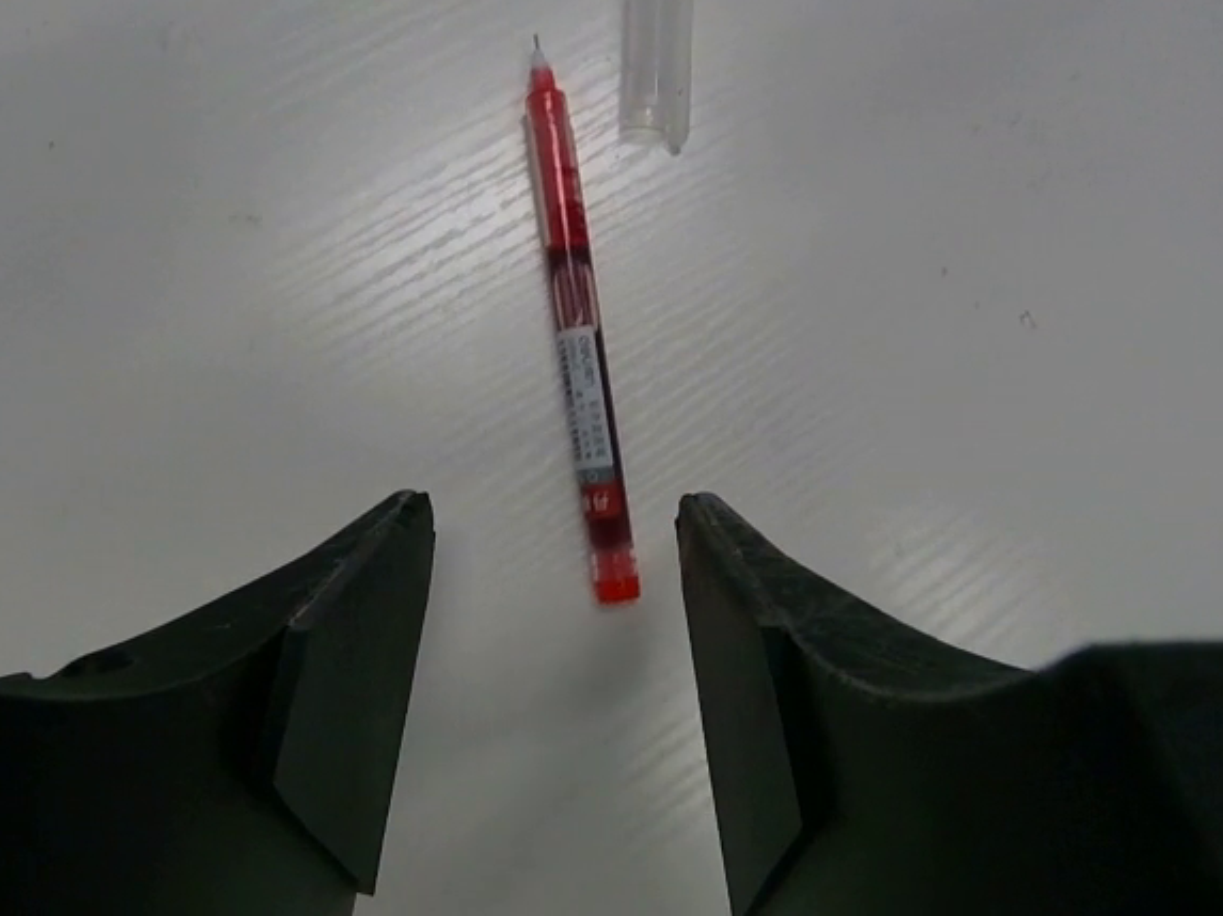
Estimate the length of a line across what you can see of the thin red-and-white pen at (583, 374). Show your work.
Real size ≈ 12.2 cm
Endpoints: (535, 48), (617, 603)
Size in pixels = √((617 - 535)² + (603 - 48)²) = 561 px
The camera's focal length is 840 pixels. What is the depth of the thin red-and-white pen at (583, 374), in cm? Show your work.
Depth = focal length · real size / size in pixels = 840 · 12.2 / 561 = 18.3 cm
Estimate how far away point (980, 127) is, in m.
0.198
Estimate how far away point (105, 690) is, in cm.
6.1
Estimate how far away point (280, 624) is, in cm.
8.6
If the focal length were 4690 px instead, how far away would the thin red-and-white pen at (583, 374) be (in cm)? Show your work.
Depth = focal length · real size / size in pixels = 4690 · 12.2 / 561 = 102.0 cm
